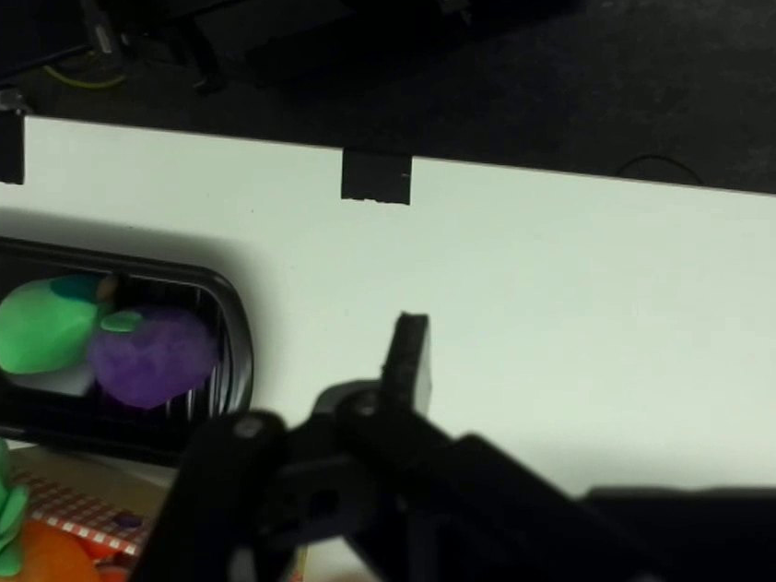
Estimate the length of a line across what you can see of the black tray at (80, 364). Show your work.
Real size ≈ 14.7 cm
Edge pixels: (67, 448), (99, 253)
Apparent size = sqrt((99 - 67)^2 + (448 - 253)^2) = 198 px
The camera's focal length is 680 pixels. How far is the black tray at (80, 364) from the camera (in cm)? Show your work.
Distance = focal length * real size / apparent size = 680 * 14.7 / 198 = 50.5 cm
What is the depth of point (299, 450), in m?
0.112
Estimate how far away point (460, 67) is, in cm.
124.7
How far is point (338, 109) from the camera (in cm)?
128.7
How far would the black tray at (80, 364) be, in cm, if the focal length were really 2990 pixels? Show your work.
Distance = focal length * real size / apparent size = 2990 * 14.7 / 198 = 222.0 cm
